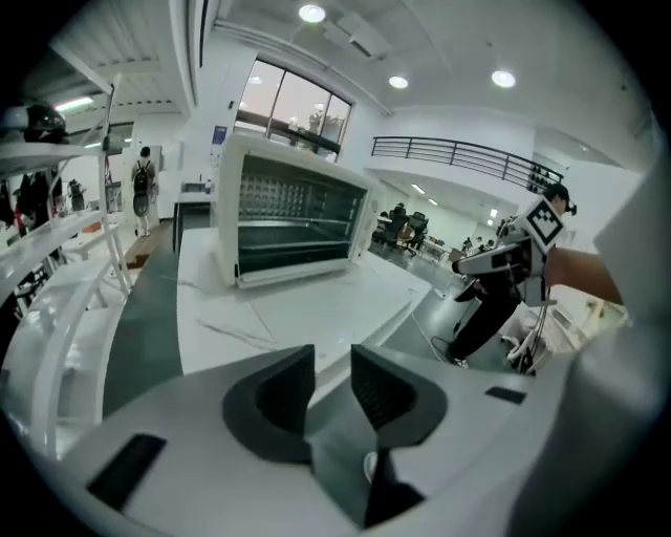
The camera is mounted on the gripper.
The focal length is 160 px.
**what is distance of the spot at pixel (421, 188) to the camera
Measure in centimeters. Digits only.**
527.1

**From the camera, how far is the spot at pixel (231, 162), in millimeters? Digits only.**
182

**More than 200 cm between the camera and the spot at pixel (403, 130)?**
Yes.

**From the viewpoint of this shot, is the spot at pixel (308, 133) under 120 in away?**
No.

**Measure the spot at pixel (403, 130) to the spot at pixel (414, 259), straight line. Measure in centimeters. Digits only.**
457.6

